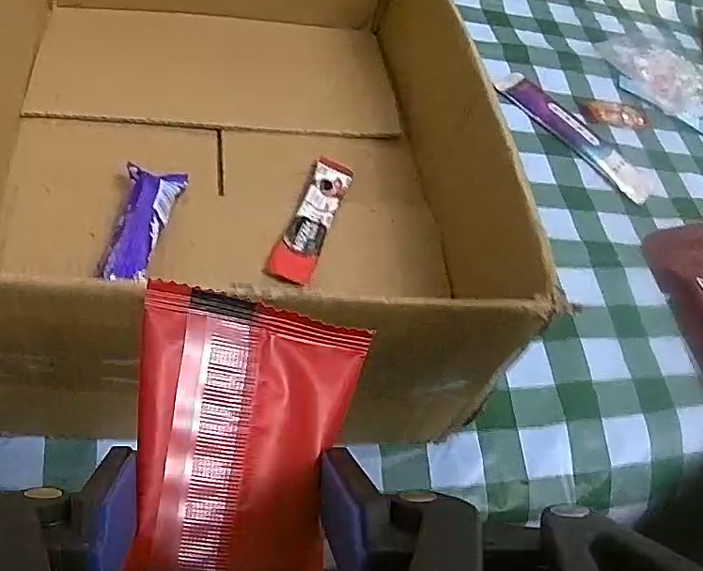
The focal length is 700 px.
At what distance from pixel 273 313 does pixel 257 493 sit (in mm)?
42

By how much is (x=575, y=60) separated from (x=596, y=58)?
31 millimetres

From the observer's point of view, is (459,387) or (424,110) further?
(424,110)

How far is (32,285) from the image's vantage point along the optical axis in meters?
0.244

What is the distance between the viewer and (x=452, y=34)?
0.425 meters

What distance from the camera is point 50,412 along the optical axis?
31.9 cm

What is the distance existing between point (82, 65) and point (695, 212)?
1.698 feet

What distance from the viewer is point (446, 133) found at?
0.430 meters

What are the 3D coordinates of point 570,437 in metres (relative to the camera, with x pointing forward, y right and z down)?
(0.413, 0.138, 0.092)

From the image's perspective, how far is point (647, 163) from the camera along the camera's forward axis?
1.930ft

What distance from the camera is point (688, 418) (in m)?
0.435

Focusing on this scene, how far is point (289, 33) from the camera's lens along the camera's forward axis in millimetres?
533

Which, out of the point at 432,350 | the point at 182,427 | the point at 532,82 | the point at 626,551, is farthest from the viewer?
the point at 532,82

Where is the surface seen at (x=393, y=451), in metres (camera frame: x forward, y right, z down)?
(0.386, 0.025, 0.092)

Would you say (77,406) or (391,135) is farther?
(391,135)

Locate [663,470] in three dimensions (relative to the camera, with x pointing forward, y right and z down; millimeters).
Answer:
(416, 208, 118)

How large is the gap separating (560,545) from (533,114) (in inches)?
21.57

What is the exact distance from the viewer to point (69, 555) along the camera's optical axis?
8.6 cm

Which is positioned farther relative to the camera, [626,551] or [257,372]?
[257,372]

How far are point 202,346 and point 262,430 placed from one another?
0.077ft

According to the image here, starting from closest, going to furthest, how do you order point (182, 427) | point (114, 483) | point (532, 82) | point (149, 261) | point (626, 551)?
point (626, 551), point (114, 483), point (182, 427), point (149, 261), point (532, 82)

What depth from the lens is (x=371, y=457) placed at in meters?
0.381

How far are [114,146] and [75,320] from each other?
198 millimetres
